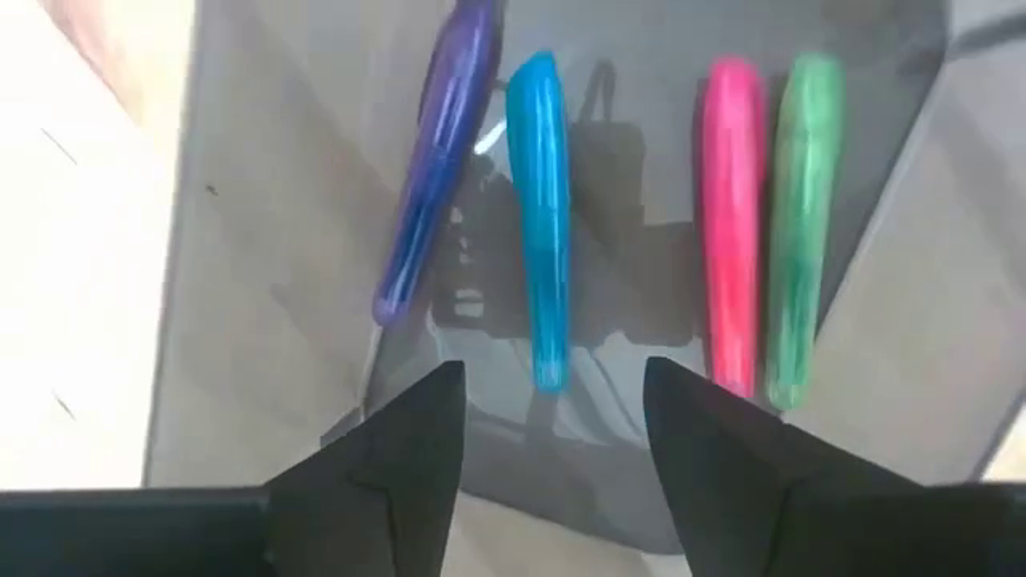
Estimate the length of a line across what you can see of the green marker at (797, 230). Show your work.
True span: about 1.4 cm
Endpoints: (770, 227), (827, 234)
Span in the image = sqrt((827 - 770)^2 + (234 - 227)^2) = 57 px
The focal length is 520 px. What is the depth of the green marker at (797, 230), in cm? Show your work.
Distance from the camera = focal length * true span / span in the image = 520 * 1.4 / 57 = 12.8 cm
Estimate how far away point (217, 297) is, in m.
0.17
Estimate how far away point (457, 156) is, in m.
0.14
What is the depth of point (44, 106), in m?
0.16
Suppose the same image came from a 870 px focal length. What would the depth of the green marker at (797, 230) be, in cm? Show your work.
Distance from the camera = focal length * true span / span in the image = 870 * 1.4 / 57 = 21.4 cm
